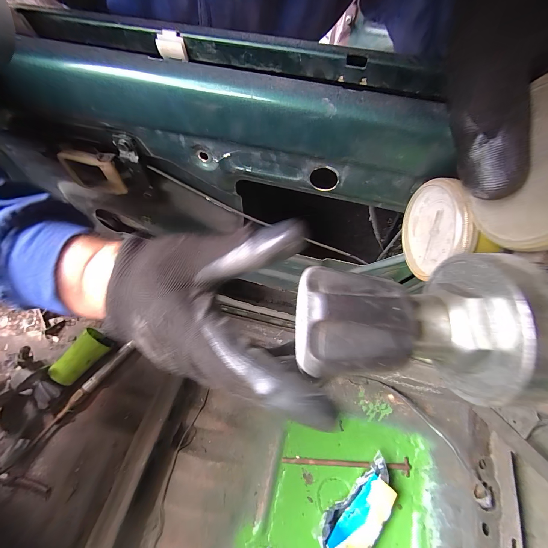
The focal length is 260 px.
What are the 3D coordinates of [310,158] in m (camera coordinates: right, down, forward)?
(0.029, -0.091, 0.203)

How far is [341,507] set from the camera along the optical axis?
0.589 m

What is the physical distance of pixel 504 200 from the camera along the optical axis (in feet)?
0.402

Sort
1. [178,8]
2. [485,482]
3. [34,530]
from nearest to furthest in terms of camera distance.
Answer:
1. [178,8]
2. [34,530]
3. [485,482]

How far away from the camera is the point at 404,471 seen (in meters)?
0.632

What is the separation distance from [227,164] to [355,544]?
0.759 metres

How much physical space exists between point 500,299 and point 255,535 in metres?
0.734

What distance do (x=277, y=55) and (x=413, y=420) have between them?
792 millimetres

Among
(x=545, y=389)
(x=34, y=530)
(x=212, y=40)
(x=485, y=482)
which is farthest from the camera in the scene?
(x=485, y=482)

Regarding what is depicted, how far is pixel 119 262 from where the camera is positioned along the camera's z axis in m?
0.170

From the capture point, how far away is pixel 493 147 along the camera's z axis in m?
0.112

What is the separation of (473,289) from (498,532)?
70.8cm

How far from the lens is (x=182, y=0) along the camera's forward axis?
213 mm

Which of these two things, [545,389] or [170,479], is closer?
[545,389]

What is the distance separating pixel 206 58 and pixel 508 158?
210 millimetres

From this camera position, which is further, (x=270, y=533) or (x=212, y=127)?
(x=270, y=533)

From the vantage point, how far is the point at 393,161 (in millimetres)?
187

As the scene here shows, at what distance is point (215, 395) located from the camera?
24.34 inches

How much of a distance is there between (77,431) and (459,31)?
2.881 feet

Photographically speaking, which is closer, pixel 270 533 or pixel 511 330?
pixel 511 330

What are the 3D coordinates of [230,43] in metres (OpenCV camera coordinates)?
(-0.031, -0.166, 0.186)

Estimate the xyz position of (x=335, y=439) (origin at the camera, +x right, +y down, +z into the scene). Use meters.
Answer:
(0.155, 0.420, 0.657)

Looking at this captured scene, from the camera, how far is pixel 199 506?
0.548 meters
